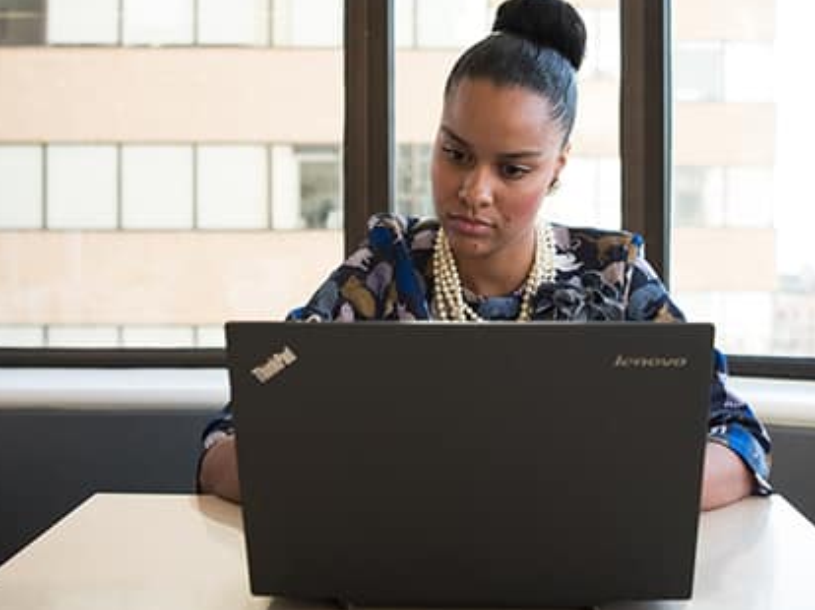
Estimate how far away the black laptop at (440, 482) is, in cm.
87.4
